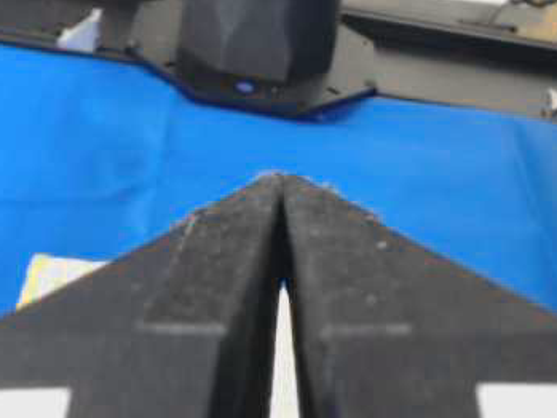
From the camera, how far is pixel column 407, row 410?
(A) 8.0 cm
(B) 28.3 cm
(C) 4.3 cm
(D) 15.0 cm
A
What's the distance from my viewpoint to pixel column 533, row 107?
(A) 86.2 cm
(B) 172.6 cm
A
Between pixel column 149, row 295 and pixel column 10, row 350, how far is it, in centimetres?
1.6 cm
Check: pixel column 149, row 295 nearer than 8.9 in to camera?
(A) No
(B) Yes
B
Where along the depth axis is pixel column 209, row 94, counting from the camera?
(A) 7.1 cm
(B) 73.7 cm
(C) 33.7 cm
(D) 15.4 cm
B
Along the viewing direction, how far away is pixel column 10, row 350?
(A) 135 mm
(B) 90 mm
B
